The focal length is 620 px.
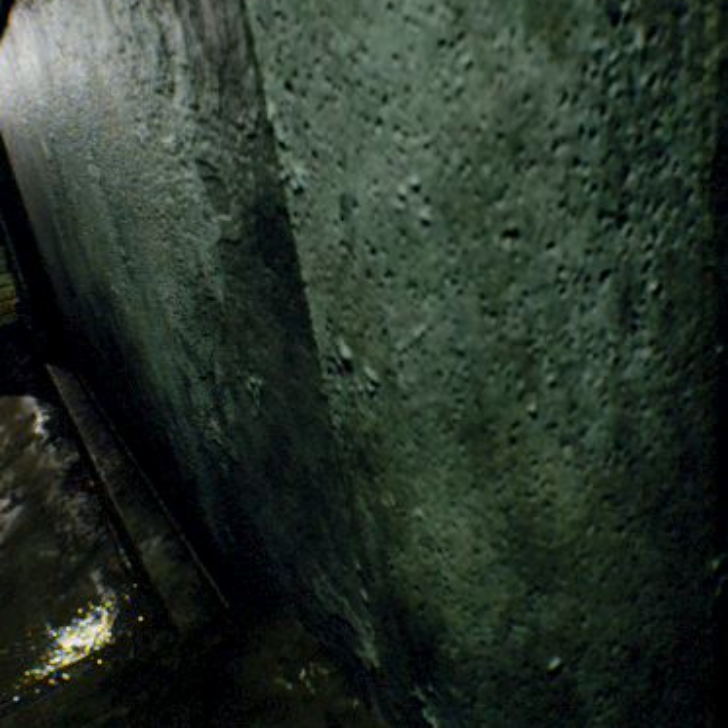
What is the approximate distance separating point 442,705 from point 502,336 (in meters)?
0.37

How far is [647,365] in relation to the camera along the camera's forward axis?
17.8 inches

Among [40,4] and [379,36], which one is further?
[40,4]

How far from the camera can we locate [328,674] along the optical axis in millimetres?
819

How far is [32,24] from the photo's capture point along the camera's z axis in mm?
1131

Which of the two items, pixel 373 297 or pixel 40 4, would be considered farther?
pixel 40 4

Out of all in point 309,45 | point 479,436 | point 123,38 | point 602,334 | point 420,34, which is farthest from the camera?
point 123,38

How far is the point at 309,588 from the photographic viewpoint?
81cm

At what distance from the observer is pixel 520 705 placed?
0.56m

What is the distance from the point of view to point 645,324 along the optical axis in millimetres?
439

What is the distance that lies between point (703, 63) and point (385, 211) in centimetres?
23

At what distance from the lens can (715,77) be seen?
0.40 m

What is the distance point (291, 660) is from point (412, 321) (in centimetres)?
58

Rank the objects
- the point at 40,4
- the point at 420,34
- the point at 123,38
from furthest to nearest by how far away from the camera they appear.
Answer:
the point at 40,4 → the point at 123,38 → the point at 420,34

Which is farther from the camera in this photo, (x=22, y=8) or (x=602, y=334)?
(x=22, y=8)

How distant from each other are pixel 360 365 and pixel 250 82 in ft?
0.79

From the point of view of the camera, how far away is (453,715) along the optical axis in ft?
1.99

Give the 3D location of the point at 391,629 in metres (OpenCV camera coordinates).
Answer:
(0.03, 0.24, 0.63)

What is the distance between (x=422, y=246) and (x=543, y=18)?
156 millimetres

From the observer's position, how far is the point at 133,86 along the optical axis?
729 mm

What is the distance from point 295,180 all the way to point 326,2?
0.43 feet

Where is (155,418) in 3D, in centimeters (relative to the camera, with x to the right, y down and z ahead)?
(-46, 11, 141)

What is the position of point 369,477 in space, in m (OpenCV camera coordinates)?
(0.01, 0.09, 0.55)
